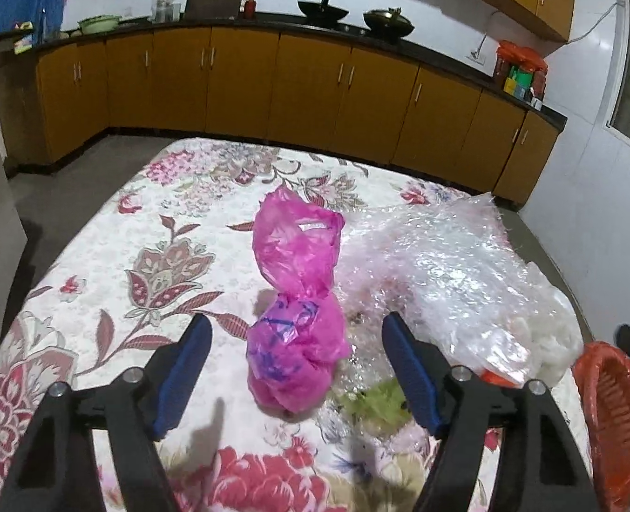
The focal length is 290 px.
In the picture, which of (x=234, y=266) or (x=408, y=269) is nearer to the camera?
(x=408, y=269)

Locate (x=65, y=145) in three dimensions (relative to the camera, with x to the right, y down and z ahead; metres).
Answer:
(-1.418, -0.624, 1.071)

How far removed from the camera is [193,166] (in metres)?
0.342

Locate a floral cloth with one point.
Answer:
(113,268)

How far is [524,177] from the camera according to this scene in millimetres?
1582

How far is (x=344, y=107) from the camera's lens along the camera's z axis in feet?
4.629

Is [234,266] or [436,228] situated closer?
[436,228]

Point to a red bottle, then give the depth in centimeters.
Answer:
(249, 5), 132.2 centimeters

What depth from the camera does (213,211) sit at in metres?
0.284

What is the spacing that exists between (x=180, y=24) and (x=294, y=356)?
1.754 m

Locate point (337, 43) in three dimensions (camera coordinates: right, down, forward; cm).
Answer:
(13.2, -108.2, 116.7)

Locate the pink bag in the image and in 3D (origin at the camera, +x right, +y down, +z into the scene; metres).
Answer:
(297, 309), at (-0.009, 0.029, 0.154)

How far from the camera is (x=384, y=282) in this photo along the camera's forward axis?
0.189 metres

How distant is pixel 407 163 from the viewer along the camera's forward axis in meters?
1.620

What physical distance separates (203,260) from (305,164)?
0.741 ft

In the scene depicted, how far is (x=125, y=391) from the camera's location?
0.196 ft

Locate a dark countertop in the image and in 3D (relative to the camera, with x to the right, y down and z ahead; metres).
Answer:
(439, 64), at (0.700, -1.030, 1.190)

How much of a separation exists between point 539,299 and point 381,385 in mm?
122

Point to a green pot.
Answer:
[99,23]

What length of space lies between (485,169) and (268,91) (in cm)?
143.5

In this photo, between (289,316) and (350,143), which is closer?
(289,316)

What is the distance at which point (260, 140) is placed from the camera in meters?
1.576
